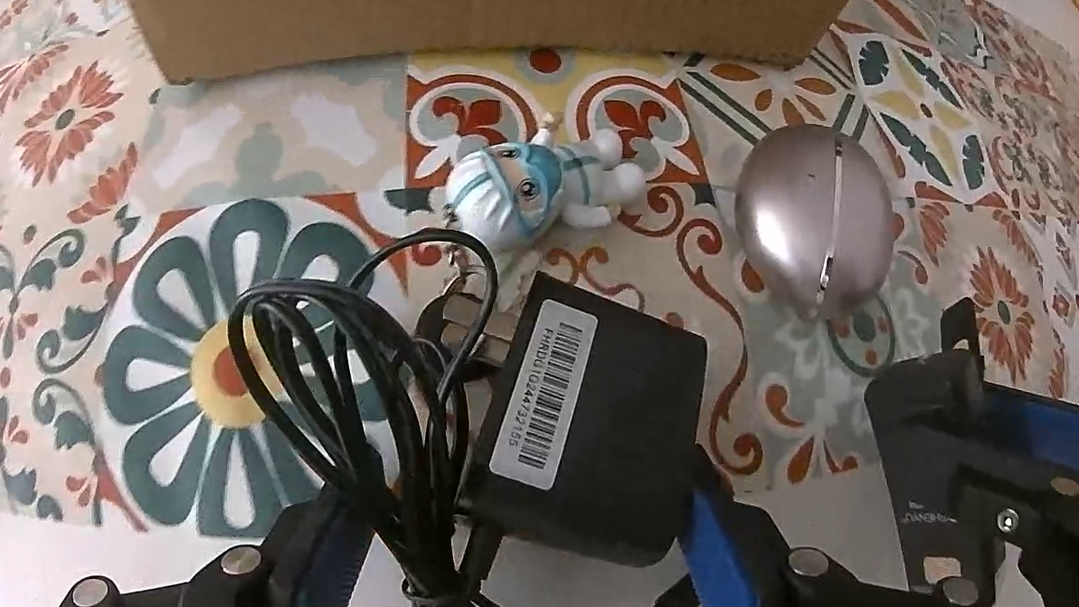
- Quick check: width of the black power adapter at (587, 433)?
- About 4.0 centimetres.
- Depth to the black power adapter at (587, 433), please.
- About 10.0 centimetres.
